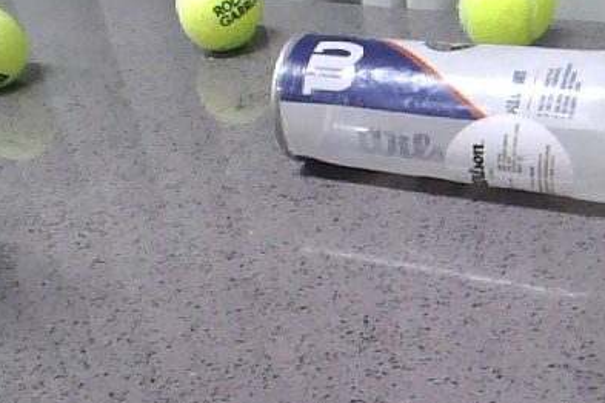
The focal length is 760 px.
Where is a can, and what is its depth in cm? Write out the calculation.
Pixel: (548, 120)
Edge pixels: (469, 183), (476, 44)
Span in pixels = √((476 − 469)² + (183 − 44)²) = 139 px
Actual span ≈ 7.1 cm
Depth = focal length × actual span ÷ span in pixels = 760 × 7.1 ÷ 139 = 38.8 cm
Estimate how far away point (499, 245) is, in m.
0.389
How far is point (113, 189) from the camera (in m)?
0.480
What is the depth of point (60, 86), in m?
0.617
